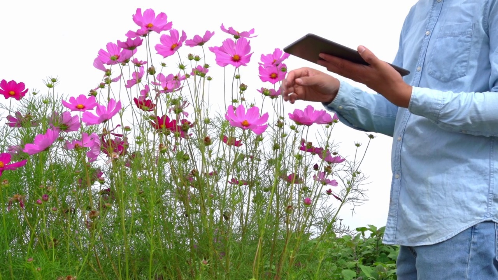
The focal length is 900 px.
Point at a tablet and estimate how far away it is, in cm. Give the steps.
Pixel: (327, 47)
Opposite edges: (286, 46), (409, 71)
Apparent size = √((409 − 286)² + (71 − 46)²) = 126 px
True size ≈ 22.4 cm
Depth = focal length × true size / apparent size = 900 × 22.4 / 126 = 160.0 cm
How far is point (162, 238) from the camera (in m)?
1.958
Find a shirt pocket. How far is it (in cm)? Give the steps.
Pixel: (451, 52)
Opposite edges: (439, 80), (463, 22)
Apparent size = √((463 − 439)² + (80 − 22)²) = 63 px
True size ≈ 11.8 cm
Depth = focal length × true size / apparent size = 900 × 11.8 / 63 = 168.6 cm
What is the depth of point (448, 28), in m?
1.722
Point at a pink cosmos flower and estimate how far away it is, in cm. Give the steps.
Pixel: (247, 118)
Opposite edges: (227, 112), (267, 124)
Apparent size = √((267 − 227)² + (124 − 112)²) = 42 px
True size ≈ 8.2 cm
Depth = focal length × true size / apparent size = 900 × 8.2 / 42 = 175.7 cm
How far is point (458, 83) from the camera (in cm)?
167.8
